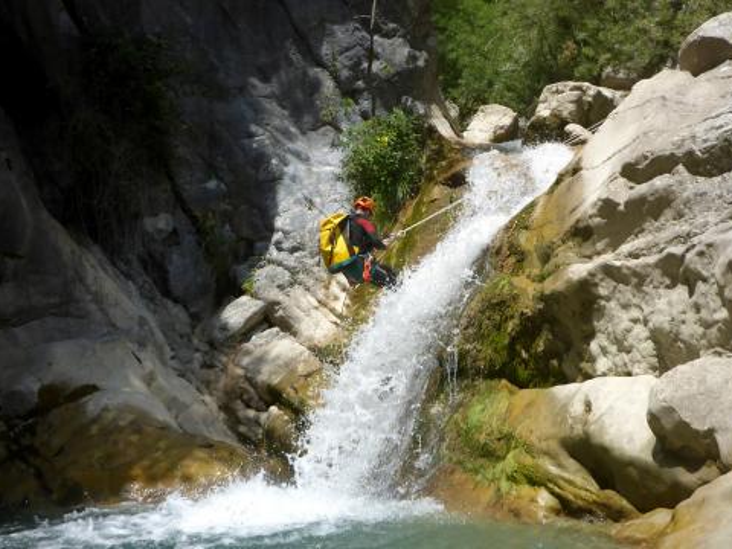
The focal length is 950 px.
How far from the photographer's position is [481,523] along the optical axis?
26.9ft

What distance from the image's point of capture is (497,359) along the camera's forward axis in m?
9.92

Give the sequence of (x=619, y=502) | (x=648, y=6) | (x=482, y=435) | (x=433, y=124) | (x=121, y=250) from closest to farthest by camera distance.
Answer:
(x=619, y=502), (x=482, y=435), (x=121, y=250), (x=433, y=124), (x=648, y=6)

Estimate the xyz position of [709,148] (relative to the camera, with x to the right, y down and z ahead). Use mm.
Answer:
(3118, -1141, 8488)

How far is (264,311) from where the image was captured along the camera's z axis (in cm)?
1325

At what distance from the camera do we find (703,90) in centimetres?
952

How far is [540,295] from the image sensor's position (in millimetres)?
9622

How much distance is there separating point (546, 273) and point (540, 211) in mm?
1053

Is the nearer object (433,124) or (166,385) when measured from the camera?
(166,385)

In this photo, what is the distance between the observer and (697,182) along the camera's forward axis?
8531 millimetres

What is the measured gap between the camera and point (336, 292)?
13414mm

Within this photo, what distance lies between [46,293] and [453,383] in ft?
15.9

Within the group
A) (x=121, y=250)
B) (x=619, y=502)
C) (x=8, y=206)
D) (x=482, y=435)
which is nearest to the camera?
(x=619, y=502)

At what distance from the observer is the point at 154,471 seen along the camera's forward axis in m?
10.0

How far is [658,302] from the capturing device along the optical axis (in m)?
8.42

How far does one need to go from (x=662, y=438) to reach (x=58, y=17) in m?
10.7

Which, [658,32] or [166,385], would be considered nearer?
[166,385]

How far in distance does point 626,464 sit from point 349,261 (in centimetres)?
524

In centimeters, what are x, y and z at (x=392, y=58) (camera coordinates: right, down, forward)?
(47, -378, 1657)

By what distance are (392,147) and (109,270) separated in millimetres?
5019

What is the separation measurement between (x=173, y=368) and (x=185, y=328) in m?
0.88

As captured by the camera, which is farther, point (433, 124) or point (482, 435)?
point (433, 124)

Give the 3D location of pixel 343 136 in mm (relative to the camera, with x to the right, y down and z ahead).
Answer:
(-363, -2276, 15648)
